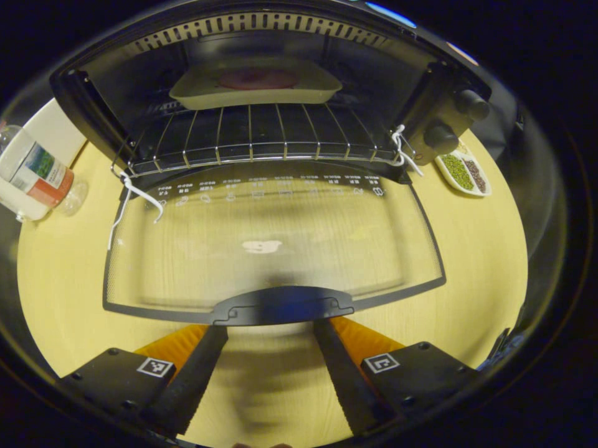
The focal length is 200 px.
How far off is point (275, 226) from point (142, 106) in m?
0.187

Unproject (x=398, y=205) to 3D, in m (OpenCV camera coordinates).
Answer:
(0.105, -0.022, 0.189)

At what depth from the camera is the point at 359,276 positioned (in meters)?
0.160

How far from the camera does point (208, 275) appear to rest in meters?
0.142

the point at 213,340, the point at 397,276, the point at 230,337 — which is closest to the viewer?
the point at 213,340

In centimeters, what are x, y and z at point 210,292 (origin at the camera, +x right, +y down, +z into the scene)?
(-6.9, 6.2, 13.8)

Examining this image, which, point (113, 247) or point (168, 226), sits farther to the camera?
point (168, 226)

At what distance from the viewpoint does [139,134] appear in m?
0.122

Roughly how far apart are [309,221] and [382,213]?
0.248 ft

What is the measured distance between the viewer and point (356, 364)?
0.072 m

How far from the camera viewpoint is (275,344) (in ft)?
0.441

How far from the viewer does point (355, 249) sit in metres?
0.169

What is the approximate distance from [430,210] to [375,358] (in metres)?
0.202

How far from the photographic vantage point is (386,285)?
0.525 feet

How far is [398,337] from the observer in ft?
0.485

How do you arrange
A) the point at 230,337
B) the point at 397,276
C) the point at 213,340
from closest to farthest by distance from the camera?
the point at 213,340 < the point at 230,337 < the point at 397,276

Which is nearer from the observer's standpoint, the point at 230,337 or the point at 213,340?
the point at 213,340

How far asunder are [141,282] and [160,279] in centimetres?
2.2

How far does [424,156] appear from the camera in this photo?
180mm

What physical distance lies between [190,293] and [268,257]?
74mm

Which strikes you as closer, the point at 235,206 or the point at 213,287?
the point at 213,287

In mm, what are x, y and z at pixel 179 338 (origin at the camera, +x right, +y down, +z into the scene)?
(-72, 83, 89)

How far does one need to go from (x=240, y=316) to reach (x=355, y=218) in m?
0.134
